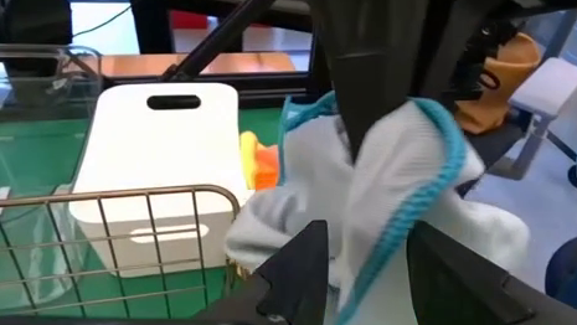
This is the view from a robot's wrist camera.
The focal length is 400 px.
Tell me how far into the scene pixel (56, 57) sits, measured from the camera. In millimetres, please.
488
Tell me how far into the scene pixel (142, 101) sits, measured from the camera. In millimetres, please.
447
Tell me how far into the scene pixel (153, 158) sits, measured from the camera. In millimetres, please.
382
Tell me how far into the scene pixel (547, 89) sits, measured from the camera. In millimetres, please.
798
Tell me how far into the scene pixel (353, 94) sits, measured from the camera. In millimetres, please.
125
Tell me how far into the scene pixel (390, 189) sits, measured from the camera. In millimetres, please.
104
